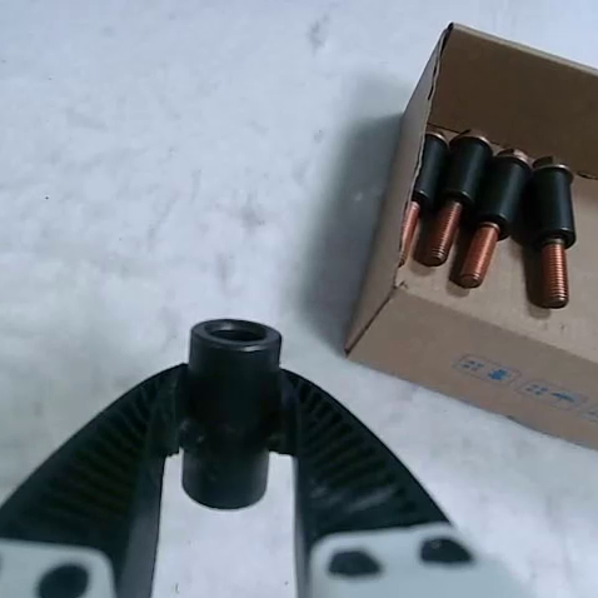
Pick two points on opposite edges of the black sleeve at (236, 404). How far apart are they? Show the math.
Physical size ~ 4.4 cm
Edges: (236, 319), (236, 508)
Size in the image = 508 - 319 = 189 px
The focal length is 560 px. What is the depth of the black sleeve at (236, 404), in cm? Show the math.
Depth = focal length * physical size / size in the image = 560 * 4.4 / 189 = 13.0 cm
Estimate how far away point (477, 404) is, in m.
0.21
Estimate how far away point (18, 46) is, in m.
0.28
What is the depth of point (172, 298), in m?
0.22
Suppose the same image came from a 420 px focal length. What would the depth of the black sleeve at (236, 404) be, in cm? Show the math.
Depth = focal length * physical size / size in the image = 420 * 4.4 / 189 = 9.8 cm
